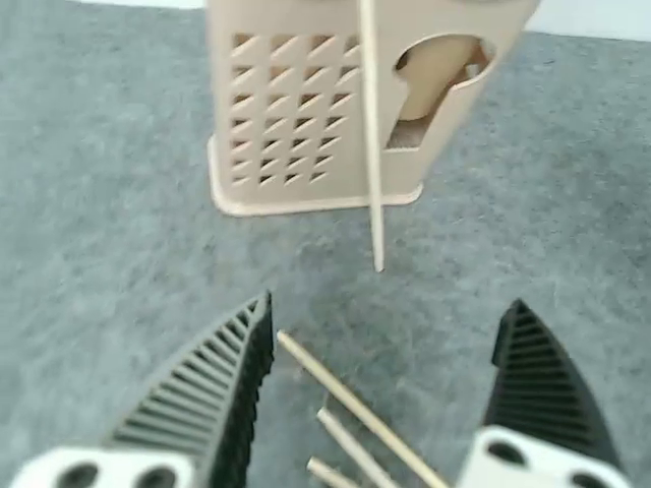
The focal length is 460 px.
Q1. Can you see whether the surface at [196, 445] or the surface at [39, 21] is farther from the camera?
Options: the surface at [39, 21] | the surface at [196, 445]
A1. the surface at [39, 21]

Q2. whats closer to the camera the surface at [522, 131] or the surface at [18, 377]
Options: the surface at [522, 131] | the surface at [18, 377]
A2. the surface at [18, 377]

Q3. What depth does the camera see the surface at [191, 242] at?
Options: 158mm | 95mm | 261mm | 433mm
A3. 261mm

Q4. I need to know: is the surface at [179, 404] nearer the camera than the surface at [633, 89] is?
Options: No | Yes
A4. Yes

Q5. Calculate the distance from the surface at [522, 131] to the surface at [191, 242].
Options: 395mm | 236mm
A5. 236mm

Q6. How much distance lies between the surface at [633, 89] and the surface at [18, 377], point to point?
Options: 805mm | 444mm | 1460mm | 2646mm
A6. 444mm

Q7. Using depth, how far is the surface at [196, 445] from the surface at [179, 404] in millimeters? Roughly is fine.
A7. 11mm

